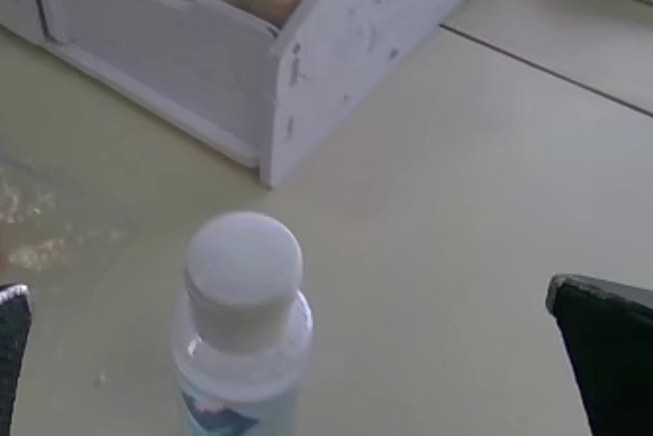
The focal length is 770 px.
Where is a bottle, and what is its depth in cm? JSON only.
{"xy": [243, 327], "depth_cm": 15.1}
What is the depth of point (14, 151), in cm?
30.6
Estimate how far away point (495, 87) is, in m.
0.325
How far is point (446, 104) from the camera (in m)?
0.319
